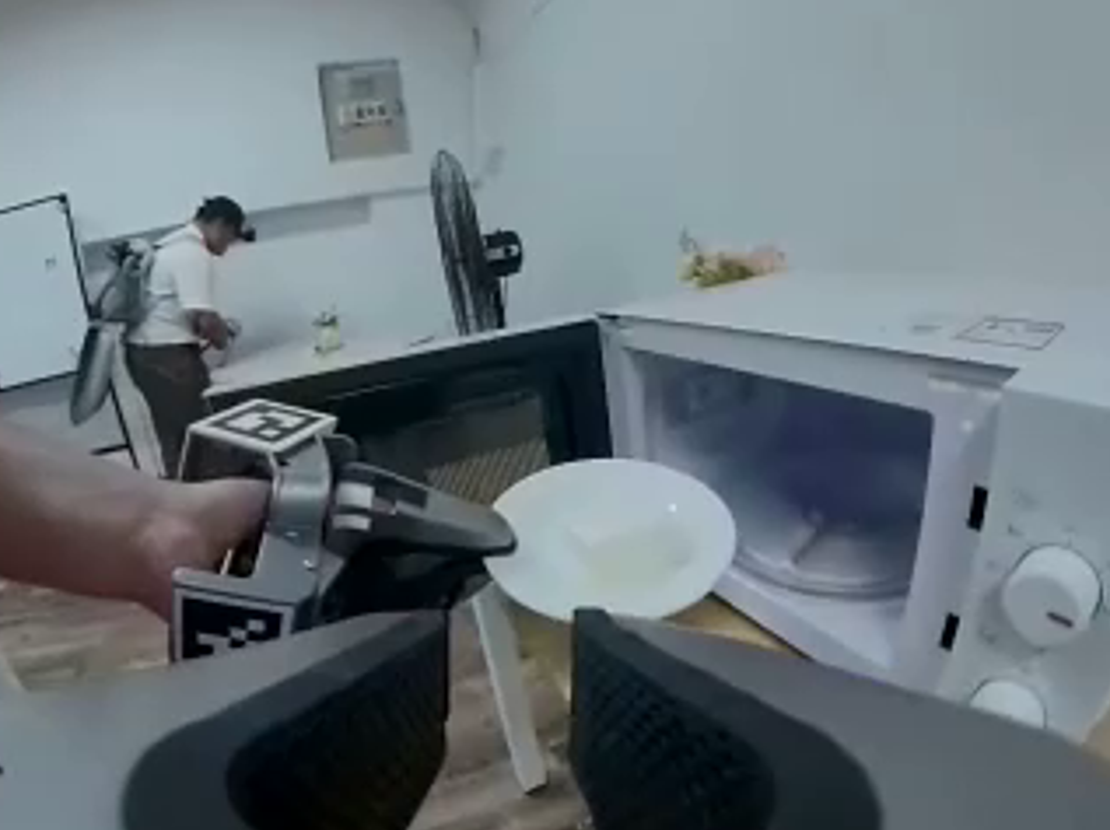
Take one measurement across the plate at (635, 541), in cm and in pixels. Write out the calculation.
Real size ≈ 12.1 cm
Opposite edges: (518, 543), (732, 535)
Size in the image = √((732 − 518)² + (543 − 535)²) = 214 px
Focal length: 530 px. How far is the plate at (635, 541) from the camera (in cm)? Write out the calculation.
Distance = focal length × real size / size in the image = 530 × 12.1 / 214 = 30.0 cm
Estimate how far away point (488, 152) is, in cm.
267.1
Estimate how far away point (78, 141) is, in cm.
200.5
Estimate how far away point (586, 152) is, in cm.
192.1
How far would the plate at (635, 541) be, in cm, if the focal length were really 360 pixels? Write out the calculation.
Distance = focal length × real size / size in the image = 360 × 12.1 / 214 = 20.4 cm
